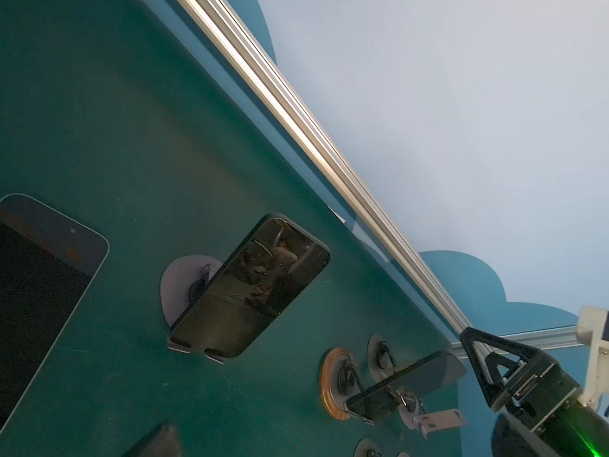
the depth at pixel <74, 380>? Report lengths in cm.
about 23.8 centimetres
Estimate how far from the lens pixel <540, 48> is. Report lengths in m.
about 0.338 metres
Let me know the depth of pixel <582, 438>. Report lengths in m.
about 0.214 metres
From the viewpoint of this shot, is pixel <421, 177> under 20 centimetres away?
nope
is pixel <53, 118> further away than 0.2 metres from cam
yep
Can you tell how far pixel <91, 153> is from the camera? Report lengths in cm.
about 30.0 centimetres
